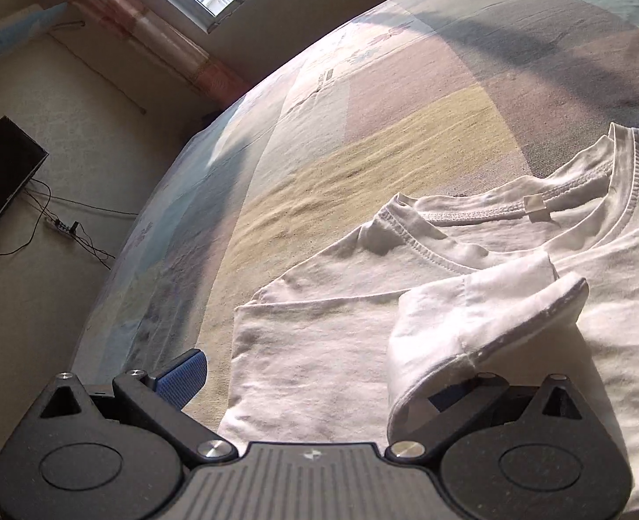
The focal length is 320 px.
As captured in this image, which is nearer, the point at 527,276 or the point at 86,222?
the point at 527,276

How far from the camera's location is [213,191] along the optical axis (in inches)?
23.70

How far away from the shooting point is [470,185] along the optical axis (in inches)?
8.46

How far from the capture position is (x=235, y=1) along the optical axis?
170.5 cm

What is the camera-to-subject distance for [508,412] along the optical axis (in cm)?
7.8

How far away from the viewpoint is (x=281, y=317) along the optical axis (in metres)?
0.263

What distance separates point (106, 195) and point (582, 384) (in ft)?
7.074

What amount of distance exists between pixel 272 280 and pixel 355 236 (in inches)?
3.64

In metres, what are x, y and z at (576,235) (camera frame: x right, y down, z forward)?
(0.142, -0.016, 0.141)

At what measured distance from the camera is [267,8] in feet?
5.563

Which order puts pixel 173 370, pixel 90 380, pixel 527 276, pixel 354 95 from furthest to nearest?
pixel 90 380
pixel 354 95
pixel 527 276
pixel 173 370

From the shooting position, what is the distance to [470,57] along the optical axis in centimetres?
30.9

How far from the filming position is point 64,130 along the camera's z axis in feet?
4.859

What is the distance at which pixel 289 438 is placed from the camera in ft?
0.619

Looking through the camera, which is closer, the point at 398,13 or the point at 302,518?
the point at 302,518

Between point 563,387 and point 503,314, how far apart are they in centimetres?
4.0

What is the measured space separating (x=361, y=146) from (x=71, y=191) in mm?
1878

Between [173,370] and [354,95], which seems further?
[354,95]

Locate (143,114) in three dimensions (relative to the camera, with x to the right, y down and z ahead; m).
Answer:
(-1.309, -1.110, 2.039)

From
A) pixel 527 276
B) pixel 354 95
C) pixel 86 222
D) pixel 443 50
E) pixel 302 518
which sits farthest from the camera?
pixel 86 222

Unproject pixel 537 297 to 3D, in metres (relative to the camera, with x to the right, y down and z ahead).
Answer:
(0.079, 0.012, 0.099)

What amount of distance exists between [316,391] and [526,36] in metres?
0.434

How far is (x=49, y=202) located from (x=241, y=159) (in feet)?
5.012
